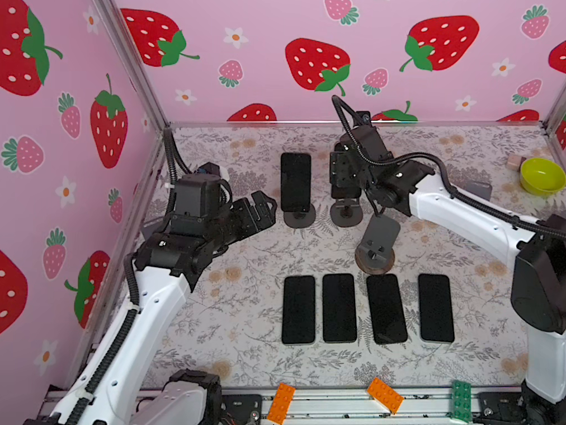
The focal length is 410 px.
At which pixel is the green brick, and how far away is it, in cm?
(463, 391), 76.8 cm
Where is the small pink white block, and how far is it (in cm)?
(513, 160), 112.2 cm
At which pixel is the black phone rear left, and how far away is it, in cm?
(296, 168), 95.5 cm
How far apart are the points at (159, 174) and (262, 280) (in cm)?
45.0
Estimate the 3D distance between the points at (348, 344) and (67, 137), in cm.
71.8
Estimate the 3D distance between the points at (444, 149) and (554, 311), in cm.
72.5
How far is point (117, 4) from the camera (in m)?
0.965
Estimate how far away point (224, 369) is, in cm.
81.0
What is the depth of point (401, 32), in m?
1.049
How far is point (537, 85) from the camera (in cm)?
117.3
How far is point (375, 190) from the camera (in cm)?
66.8
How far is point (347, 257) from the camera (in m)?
0.959
